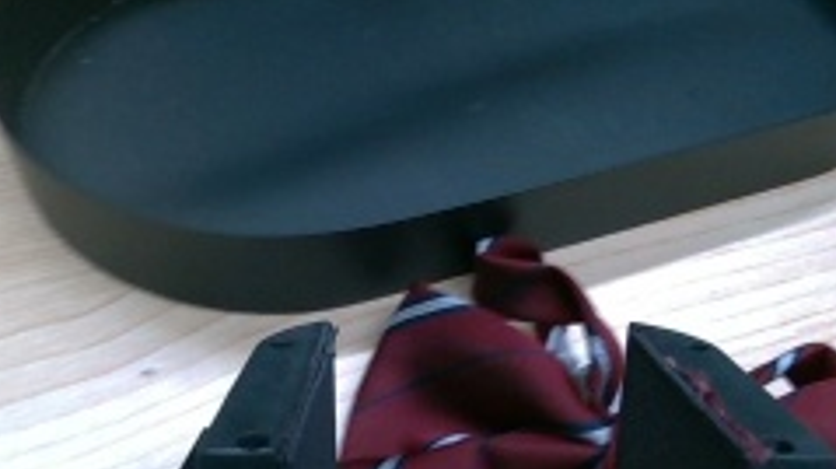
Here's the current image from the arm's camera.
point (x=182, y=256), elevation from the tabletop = 0.8 in
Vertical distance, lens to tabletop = 6.2 in
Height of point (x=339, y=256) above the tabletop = 0.8 in
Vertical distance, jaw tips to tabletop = 2.3 in
